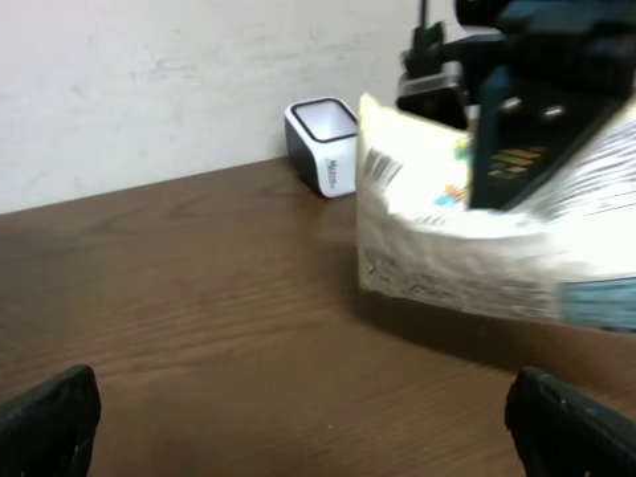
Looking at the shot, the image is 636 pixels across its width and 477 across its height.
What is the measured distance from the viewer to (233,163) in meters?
0.61

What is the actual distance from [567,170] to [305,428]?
204mm

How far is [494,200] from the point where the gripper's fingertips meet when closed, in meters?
0.16

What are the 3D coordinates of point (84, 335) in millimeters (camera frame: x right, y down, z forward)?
(-188, 78, 336)

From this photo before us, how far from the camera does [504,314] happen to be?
241mm

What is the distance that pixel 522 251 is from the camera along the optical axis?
206 mm

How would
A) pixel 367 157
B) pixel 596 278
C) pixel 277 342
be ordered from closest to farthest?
pixel 596 278 < pixel 367 157 < pixel 277 342

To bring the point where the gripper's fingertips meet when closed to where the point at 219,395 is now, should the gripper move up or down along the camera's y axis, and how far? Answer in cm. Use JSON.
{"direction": "down", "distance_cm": 7.2}

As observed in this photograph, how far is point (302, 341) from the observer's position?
32.8 centimetres

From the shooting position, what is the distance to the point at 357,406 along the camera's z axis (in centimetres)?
27.9

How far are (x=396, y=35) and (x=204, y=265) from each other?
0.43m

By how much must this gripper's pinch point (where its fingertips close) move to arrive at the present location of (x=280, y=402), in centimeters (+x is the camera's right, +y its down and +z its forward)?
(-2.0, 7.4, 18.7)

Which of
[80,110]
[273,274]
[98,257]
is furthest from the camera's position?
[80,110]

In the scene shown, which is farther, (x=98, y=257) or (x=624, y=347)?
(x=98, y=257)

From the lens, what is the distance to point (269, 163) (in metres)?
0.62

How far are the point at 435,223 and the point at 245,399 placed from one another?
16.8cm

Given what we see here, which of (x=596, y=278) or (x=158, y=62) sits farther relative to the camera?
(x=158, y=62)

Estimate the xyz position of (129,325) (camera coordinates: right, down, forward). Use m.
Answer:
(-0.156, 0.071, 0.347)

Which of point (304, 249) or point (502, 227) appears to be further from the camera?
point (304, 249)

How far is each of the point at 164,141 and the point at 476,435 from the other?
48.5 cm

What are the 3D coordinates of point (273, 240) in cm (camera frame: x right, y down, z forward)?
(-4.7, 0.2, 44.7)

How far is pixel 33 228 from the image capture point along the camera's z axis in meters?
0.48

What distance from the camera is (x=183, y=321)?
13.72 inches

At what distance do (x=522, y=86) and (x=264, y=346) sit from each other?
238 millimetres

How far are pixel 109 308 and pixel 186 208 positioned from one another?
0.18 meters

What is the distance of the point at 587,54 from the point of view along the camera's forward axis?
0.640 ft

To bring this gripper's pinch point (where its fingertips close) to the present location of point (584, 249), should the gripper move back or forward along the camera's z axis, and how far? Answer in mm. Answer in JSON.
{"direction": "forward", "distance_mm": 101}
